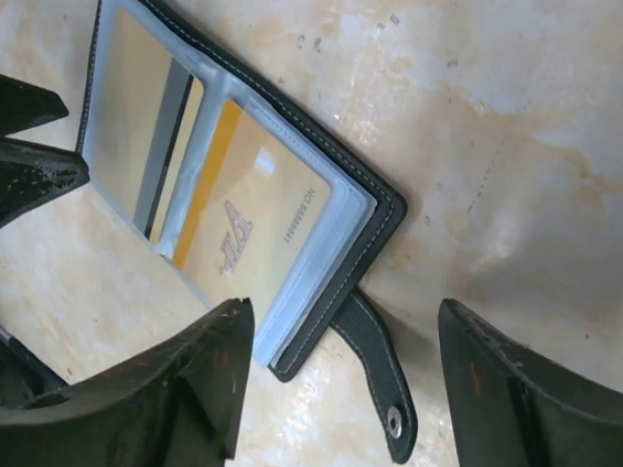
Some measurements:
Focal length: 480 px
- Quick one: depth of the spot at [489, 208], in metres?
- 0.14 m
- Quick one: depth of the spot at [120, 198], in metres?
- 0.23 m
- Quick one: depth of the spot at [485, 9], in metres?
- 0.12 m
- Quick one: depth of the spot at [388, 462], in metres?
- 0.19 m
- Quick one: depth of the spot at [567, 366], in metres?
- 0.13 m
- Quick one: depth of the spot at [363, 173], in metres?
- 0.15 m
